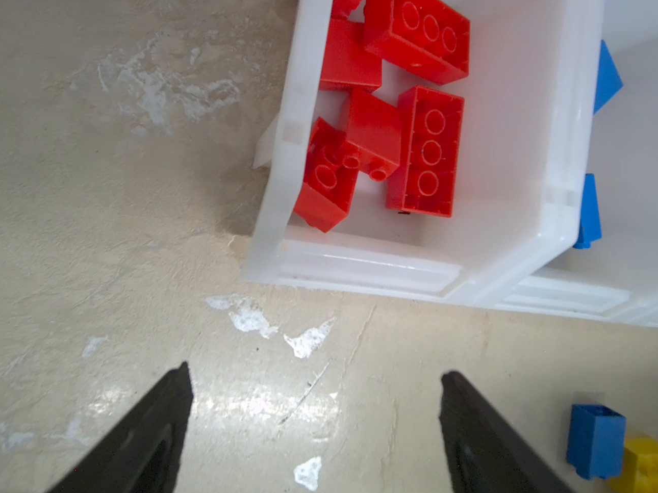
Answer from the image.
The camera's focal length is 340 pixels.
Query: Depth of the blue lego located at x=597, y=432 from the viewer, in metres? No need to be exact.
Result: 0.23 m
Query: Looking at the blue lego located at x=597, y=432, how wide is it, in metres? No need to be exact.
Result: 0.04 m
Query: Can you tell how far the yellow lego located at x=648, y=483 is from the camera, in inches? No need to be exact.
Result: 10 in
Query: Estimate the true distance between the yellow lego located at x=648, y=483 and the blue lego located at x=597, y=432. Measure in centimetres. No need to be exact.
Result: 6 cm
